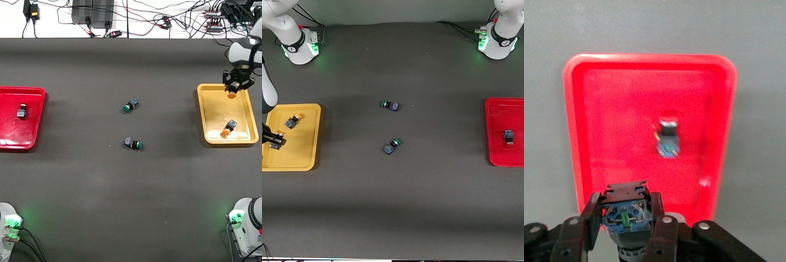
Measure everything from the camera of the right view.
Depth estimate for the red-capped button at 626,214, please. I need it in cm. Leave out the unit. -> 13.7
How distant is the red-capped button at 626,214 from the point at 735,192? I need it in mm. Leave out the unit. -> 359
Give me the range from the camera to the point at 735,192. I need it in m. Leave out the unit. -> 0.439
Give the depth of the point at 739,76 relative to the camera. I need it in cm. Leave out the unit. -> 35.8
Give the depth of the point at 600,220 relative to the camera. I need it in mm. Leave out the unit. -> 151
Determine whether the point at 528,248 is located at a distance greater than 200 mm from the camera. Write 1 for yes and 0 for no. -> 0
